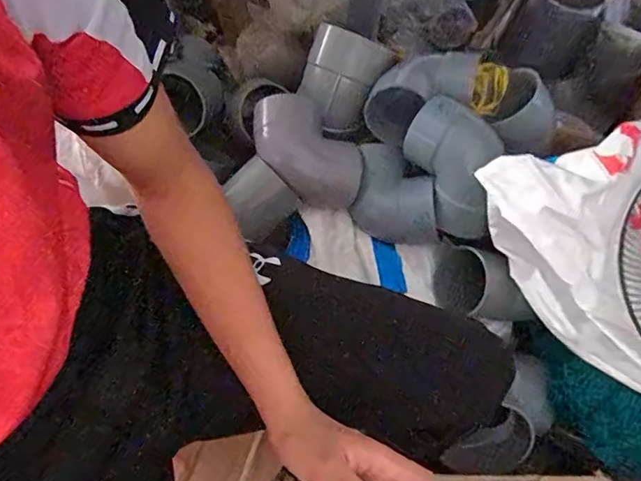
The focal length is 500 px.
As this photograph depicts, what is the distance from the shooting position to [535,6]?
1171mm

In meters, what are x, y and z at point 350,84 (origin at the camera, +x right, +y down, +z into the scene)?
(0.054, -0.285, 0.909)

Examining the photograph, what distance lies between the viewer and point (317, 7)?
3.468 feet

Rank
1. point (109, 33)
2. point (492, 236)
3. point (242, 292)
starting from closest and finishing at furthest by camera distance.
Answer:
point (109, 33) → point (242, 292) → point (492, 236)

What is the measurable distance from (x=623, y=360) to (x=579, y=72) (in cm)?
73.7

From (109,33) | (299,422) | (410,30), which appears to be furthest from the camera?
(410,30)

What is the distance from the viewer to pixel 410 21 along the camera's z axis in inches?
42.93

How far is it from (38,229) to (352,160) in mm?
598

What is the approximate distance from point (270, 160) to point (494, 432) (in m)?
0.584

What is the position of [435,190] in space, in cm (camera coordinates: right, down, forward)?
(19.1, -8.4, 83.6)

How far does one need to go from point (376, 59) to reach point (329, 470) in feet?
2.359

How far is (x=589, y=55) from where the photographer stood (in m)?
1.135

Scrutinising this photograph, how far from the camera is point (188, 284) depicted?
0.444 metres

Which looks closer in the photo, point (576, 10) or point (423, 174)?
point (423, 174)

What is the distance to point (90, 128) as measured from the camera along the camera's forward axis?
35.4cm

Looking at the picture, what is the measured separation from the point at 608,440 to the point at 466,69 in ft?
2.110

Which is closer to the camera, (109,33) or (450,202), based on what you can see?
(109,33)

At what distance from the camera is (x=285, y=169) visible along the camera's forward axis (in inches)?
34.13

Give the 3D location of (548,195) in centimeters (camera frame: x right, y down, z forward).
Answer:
(31.5, -6.2, 69.3)

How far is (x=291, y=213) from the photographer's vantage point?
0.908 meters

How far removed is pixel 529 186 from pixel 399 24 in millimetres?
568

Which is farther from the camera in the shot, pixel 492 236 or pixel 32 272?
pixel 492 236

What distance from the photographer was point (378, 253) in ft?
3.042
